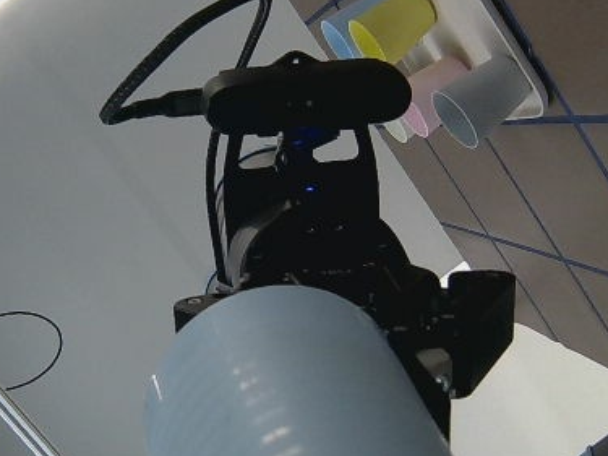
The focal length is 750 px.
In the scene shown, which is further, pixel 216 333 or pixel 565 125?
pixel 565 125

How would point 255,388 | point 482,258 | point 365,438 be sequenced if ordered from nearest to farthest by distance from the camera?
point 365,438 < point 255,388 < point 482,258

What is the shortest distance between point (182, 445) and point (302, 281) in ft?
0.363

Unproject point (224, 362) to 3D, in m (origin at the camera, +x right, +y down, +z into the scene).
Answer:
(-0.022, 0.037, 0.203)

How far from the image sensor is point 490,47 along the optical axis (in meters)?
0.870

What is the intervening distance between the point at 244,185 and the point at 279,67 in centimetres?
5.5

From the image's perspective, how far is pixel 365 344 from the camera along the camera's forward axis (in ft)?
0.683

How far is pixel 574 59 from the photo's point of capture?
746 millimetres

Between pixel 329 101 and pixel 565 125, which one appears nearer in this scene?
pixel 329 101

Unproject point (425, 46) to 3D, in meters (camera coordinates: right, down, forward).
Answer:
(0.158, -0.237, 1.022)

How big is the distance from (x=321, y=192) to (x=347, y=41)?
75.7 centimetres

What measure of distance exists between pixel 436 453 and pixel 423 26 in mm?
825

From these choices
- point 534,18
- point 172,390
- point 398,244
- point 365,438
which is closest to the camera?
point 365,438

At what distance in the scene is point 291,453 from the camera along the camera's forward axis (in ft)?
0.547

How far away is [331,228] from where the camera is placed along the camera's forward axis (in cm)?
31.2

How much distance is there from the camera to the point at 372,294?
0.283 m

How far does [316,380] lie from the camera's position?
0.616ft

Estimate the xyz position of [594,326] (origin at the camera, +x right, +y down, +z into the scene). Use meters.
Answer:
(0.437, 0.151, 1.177)

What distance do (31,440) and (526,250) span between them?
3.344 feet

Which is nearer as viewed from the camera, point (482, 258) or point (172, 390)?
point (172, 390)

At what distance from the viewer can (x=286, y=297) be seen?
223mm

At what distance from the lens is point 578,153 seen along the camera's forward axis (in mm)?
858

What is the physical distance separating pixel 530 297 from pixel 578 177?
0.508m
